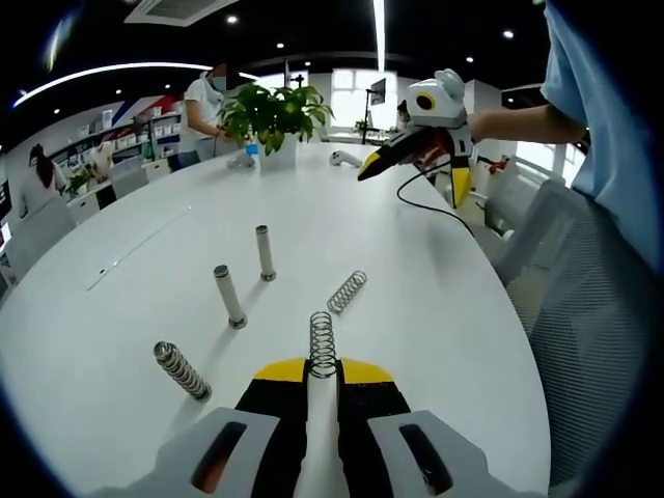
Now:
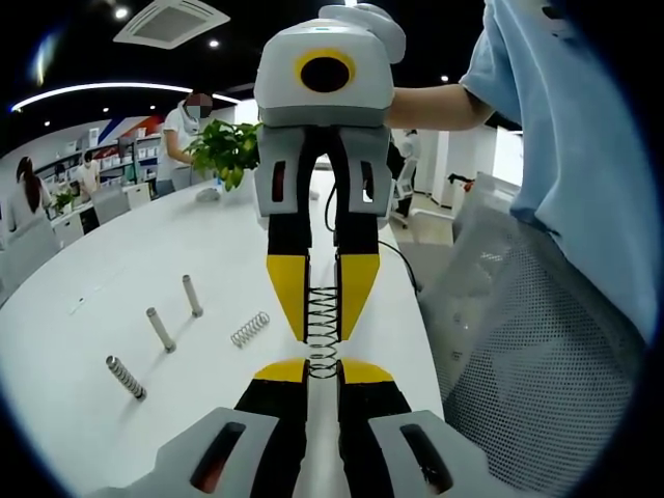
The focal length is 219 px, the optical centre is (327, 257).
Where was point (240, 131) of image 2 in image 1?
[280, 94]
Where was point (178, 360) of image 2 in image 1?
[253, 337]
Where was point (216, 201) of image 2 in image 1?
[250, 168]
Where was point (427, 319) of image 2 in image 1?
[502, 286]
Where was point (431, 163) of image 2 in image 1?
hidden
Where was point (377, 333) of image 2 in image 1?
[469, 296]
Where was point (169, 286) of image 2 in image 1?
[220, 248]
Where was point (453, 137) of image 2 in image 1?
hidden
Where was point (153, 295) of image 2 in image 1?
[199, 259]
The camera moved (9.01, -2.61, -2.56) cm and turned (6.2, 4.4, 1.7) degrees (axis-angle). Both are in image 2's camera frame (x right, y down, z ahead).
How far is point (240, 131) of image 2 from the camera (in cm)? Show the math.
In image 1: (280, 94)
Lens distortion: too large to triangulate
Depth by eye ≈ 63.7 cm
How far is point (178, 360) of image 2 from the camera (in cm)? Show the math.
In image 1: (253, 337)
Lens distortion: too large to triangulate
Depth by eye ≈ 17.9 cm
